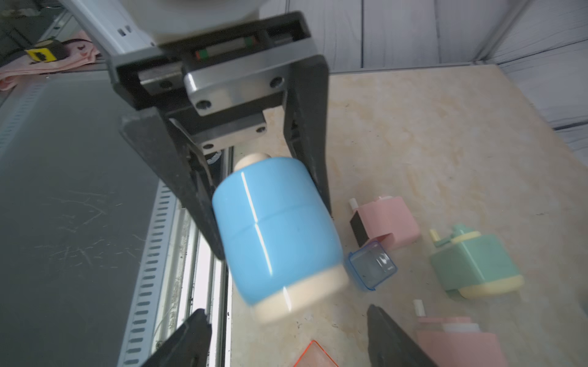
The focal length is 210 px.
Q: Looking at the blurred blue pencil sharpener at x=273, y=229, how wide is it? [meters]
A: 0.056m
Q: I want to know how far the blurred blue pencil sharpener at x=273, y=229 is from the camera. [meters]
A: 0.093m
